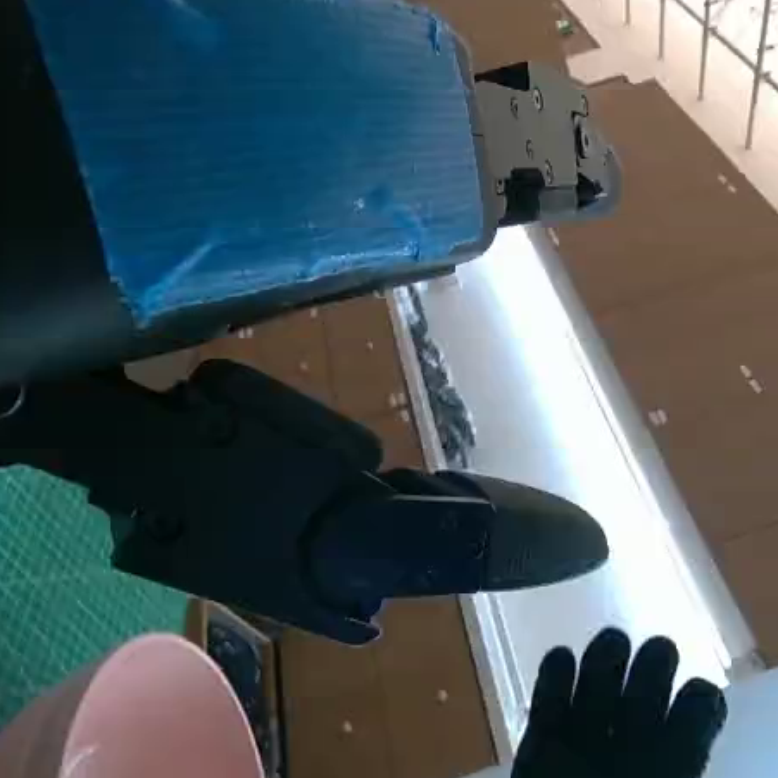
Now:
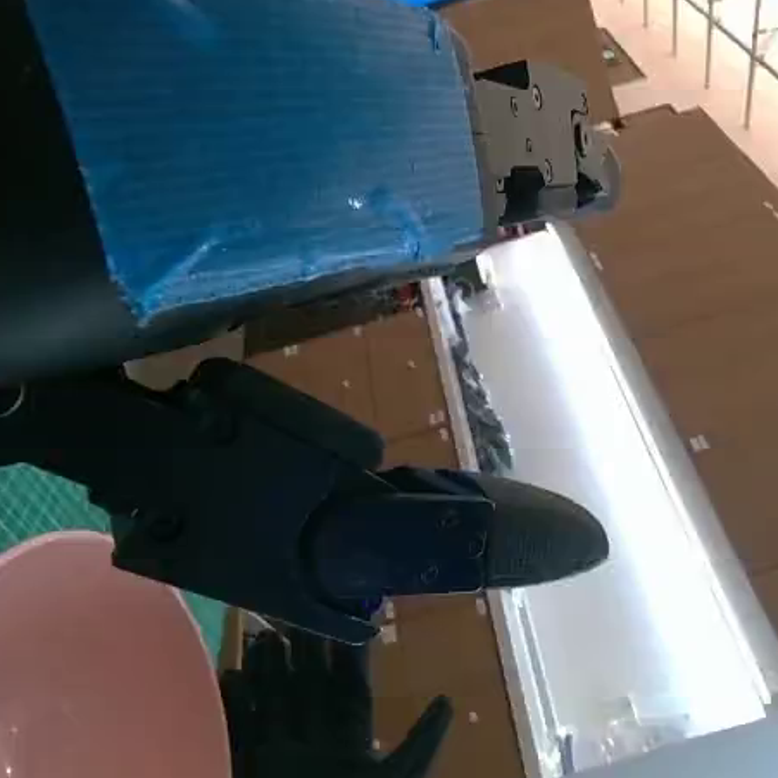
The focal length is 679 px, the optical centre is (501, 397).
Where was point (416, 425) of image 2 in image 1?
[376, 406]
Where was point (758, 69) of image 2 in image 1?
[711, 40]
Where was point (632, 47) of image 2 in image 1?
[586, 16]
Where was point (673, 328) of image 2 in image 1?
[631, 303]
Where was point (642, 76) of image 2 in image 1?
[597, 47]
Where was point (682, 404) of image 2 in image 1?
[641, 379]
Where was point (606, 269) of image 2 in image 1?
[562, 244]
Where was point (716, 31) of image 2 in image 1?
[669, 1]
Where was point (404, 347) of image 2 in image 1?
[362, 327]
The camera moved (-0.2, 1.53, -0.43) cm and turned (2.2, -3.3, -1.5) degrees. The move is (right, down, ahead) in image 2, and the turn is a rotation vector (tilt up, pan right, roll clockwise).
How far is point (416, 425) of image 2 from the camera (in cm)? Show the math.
Same point in image 1: (376, 406)
Lens distortion: small
With the camera's turn undone = (376, 406) rotated by (-2.2, 3.3, 1.5) degrees = (415, 429)
Shift in y = 429 - 425 = 4 px, too small to triangulate
Estimated depth ≈ 229.7 cm
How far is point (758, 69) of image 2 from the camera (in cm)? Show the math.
Same point in image 1: (711, 40)
Lens distortion: small
With the camera's turn undone = (711, 40) rotated by (-2.2, 3.3, 1.5) degrees = (759, 72)
Shift in y = 72 - 69 = 3 px, too small to triangulate
Estimated depth ≈ 354.4 cm
